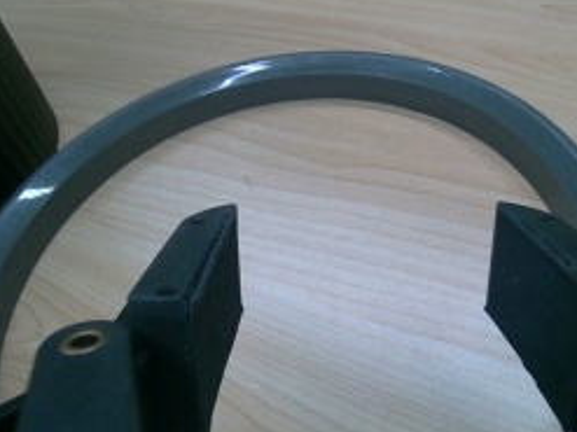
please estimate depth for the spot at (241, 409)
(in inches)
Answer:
6.8 inches
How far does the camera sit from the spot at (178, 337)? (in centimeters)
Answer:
7.2 centimeters
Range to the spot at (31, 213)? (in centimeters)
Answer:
23.3 centimeters
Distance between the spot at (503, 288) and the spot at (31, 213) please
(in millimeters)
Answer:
209 millimeters
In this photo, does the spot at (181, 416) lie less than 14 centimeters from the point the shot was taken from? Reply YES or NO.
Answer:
YES
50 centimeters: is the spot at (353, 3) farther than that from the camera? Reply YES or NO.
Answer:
NO
